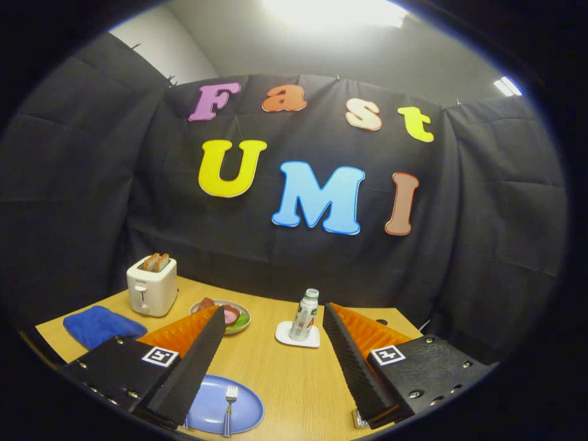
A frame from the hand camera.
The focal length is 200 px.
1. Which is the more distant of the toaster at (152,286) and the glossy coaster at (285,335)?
the glossy coaster
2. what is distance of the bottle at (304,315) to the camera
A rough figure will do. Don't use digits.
forty-nine centimetres
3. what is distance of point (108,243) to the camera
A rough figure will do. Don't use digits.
seventy-one centimetres
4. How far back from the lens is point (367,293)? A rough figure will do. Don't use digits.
seventy-six centimetres
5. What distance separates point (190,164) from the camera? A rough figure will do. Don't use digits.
eighty-two centimetres
